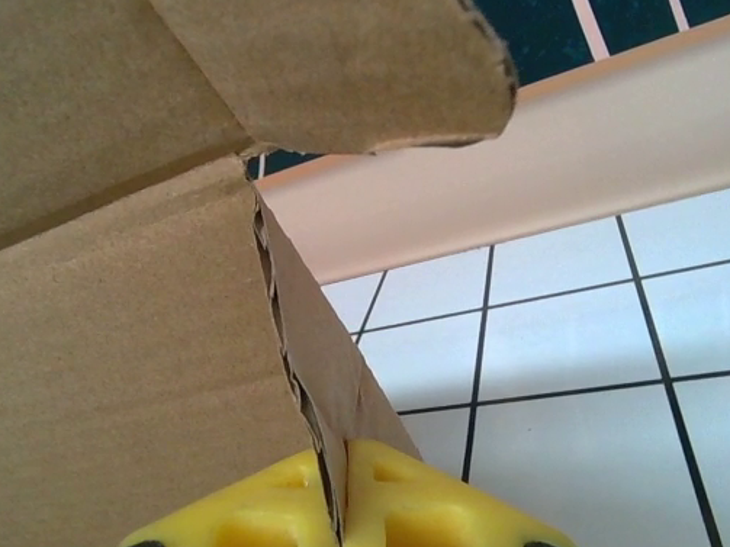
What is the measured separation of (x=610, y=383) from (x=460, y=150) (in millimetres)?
262

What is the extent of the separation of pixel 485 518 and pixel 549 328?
31.8 centimetres

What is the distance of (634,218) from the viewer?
0.446 m

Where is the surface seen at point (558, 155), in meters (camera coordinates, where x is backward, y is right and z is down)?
(-0.488, 0.161, -0.098)

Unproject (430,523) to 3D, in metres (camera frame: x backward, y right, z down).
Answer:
(-0.071, 0.008, 0.031)

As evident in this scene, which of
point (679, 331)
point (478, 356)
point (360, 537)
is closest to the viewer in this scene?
point (360, 537)

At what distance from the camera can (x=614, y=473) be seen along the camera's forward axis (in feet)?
0.859

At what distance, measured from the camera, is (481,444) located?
0.306 m

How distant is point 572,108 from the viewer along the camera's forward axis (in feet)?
1.534

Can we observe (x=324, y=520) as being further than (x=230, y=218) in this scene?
No

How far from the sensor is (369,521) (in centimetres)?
6.8

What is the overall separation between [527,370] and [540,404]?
3.1cm

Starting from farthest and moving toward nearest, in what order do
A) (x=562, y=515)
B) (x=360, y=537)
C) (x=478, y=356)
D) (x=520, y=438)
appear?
(x=478, y=356) > (x=520, y=438) > (x=562, y=515) > (x=360, y=537)

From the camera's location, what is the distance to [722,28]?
1.377ft

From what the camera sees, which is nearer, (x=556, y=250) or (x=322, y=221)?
(x=556, y=250)

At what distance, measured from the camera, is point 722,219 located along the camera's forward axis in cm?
40.2

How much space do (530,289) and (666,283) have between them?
87 millimetres

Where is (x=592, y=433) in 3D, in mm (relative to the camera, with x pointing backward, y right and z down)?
(-285, 111, 78)

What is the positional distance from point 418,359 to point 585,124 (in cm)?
24.0

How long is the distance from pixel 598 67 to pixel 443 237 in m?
0.190

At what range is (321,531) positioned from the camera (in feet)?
0.215

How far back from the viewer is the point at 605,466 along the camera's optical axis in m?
0.266
